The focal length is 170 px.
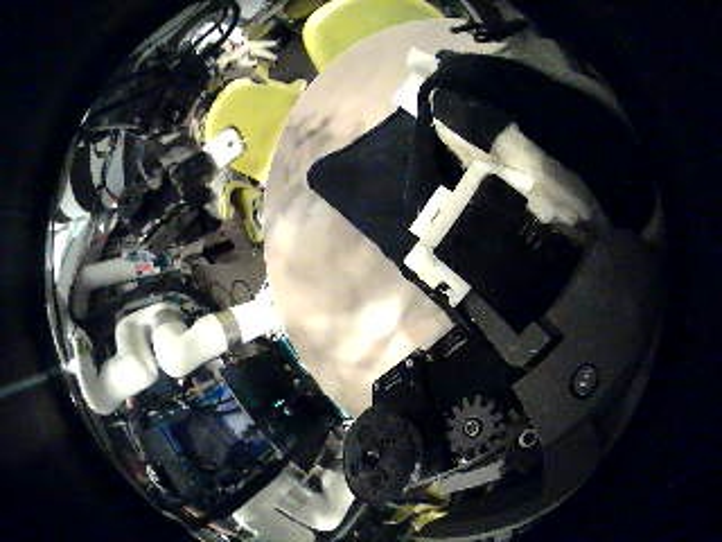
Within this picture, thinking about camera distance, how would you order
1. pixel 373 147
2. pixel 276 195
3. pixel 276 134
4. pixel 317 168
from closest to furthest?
1. pixel 373 147
2. pixel 317 168
3. pixel 276 195
4. pixel 276 134

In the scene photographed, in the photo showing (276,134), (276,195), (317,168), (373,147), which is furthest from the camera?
(276,134)

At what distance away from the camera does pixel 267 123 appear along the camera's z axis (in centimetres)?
56.9

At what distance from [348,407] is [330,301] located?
24.1cm

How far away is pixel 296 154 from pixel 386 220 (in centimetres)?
21.1

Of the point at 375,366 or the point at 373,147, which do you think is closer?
the point at 373,147

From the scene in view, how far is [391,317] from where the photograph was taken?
0.222m

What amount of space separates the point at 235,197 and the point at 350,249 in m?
1.646

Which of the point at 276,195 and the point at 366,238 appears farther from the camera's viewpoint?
the point at 276,195

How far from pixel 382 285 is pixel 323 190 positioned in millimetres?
155

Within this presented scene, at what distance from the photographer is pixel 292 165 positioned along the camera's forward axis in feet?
0.870

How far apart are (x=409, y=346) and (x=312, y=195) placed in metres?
0.268

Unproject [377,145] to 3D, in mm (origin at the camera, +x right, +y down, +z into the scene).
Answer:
(28, -150, 182)

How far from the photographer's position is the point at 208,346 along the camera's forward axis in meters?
0.264

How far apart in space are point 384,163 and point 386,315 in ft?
0.637

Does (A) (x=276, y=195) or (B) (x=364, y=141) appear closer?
(B) (x=364, y=141)

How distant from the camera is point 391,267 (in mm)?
213

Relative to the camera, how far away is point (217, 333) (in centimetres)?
28.6

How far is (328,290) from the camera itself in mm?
267

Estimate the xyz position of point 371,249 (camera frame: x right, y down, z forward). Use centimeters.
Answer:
(2.1, -2.3, 22.3)

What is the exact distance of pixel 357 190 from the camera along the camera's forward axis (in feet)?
0.667

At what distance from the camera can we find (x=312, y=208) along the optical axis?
0.258 meters

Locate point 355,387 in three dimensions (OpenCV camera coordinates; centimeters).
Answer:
(0.0, 22.2, 27.2)
